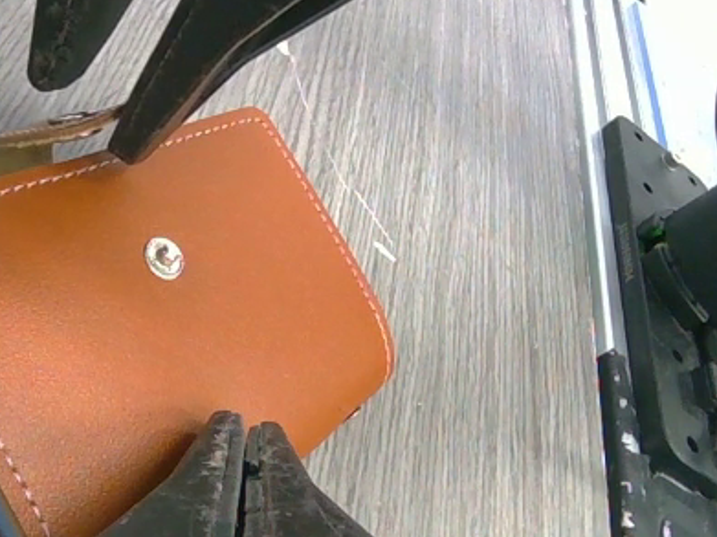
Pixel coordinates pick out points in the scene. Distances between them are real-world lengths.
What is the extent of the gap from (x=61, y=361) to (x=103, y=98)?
10.0cm

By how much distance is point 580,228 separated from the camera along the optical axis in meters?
0.343

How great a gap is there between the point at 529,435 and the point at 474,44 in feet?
0.652

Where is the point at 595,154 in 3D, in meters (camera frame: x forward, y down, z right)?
(0.389, -0.051, 0.107)

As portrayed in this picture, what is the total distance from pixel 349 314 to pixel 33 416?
81mm

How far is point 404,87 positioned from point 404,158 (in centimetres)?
4.2

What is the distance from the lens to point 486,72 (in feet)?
1.205

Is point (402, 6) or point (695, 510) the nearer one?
point (695, 510)

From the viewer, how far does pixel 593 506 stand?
24.6cm

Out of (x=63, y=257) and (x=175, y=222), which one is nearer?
(x=63, y=257)

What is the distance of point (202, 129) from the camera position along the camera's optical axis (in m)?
0.175

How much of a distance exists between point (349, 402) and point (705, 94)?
0.469 metres

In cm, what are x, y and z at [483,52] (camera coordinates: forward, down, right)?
(37.7, -9.6, 5.4)

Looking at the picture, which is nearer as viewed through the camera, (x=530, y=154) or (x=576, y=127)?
(x=530, y=154)

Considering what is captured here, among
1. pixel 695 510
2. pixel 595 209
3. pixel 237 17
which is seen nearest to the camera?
pixel 237 17

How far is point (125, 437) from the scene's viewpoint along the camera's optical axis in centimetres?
12.9

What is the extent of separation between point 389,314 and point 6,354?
0.425 feet

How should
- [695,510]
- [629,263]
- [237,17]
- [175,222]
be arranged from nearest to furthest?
[237,17]
[175,222]
[695,510]
[629,263]

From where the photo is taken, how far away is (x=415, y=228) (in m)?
0.265

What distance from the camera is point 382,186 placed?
266 millimetres

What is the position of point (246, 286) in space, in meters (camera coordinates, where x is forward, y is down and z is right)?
(0.164, 0.004, -0.024)

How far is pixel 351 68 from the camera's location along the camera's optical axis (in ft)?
0.965

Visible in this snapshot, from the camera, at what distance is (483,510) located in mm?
212
